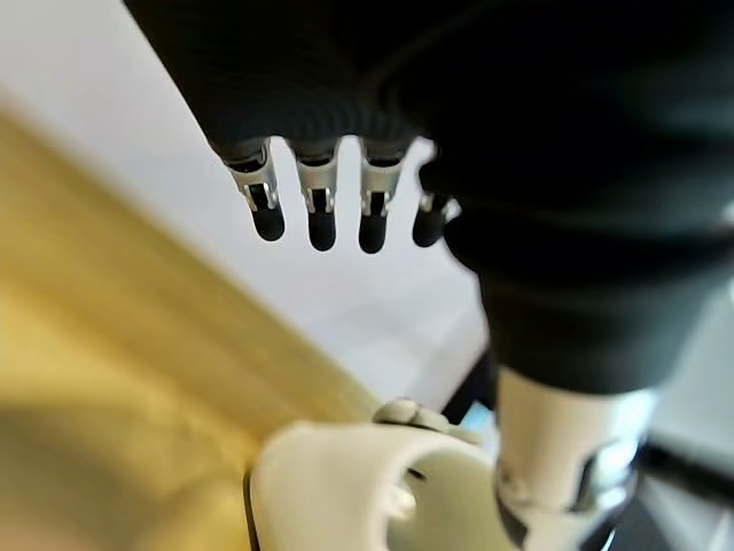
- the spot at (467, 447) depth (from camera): 6 inches
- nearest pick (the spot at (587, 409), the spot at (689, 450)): The spot at (587, 409)
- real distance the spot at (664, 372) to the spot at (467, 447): 4 inches
